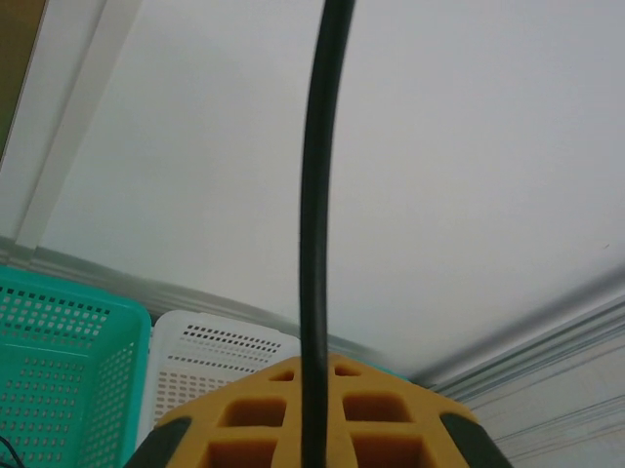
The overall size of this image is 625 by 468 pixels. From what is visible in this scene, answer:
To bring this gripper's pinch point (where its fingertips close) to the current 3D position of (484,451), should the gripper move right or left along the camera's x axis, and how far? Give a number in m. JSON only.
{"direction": "right", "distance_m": 0.024}

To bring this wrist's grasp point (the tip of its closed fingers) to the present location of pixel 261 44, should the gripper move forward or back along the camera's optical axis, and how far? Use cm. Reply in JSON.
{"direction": "forward", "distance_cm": 28.0}

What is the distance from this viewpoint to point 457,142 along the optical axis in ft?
1.586

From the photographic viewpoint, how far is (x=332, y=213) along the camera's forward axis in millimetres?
547

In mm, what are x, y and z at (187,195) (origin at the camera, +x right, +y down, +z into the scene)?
(-158, -47, 499)

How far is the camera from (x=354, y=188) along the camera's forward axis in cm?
51.9

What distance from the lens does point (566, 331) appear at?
0.788m

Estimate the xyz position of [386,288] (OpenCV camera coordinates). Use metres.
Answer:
(0.143, 0.104, 0.703)

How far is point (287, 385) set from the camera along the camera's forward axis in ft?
0.245

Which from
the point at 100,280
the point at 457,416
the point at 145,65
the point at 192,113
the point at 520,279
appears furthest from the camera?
the point at 520,279

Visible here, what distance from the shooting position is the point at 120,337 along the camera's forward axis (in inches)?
19.79

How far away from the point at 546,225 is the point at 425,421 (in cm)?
68.3

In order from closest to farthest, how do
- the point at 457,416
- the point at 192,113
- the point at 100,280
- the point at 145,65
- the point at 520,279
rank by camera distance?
the point at 457,416 → the point at 145,65 → the point at 192,113 → the point at 100,280 → the point at 520,279

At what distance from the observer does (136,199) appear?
495 millimetres

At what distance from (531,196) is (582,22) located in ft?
0.818

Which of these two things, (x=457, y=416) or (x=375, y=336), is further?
(x=375, y=336)

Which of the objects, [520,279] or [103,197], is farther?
[520,279]

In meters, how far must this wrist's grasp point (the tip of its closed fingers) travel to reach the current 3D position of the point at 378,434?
0.037

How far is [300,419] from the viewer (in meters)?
0.062

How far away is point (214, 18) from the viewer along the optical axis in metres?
0.353

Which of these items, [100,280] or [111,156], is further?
[100,280]

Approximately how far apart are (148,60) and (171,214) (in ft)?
0.677

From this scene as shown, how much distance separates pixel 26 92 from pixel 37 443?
0.387m

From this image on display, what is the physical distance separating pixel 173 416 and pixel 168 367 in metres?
0.575

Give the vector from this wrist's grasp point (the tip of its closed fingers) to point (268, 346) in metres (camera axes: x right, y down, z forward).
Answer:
(-0.068, 0.156, 0.533)

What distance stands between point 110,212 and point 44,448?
0.287 m

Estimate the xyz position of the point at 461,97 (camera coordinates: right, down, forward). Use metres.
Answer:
(0.177, -0.155, 0.439)
